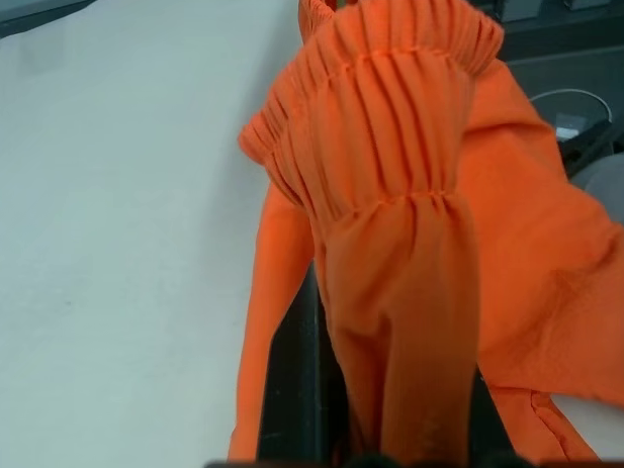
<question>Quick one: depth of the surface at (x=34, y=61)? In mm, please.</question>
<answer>462</answer>
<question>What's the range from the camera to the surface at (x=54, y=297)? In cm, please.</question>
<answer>27.5</answer>
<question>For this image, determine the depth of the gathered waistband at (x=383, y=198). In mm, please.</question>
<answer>62</answer>
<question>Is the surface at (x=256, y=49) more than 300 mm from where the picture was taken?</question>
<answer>Yep.</answer>
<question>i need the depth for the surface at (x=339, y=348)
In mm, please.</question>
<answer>66</answer>
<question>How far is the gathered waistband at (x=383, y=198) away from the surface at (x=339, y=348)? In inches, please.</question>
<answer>1.0</answer>
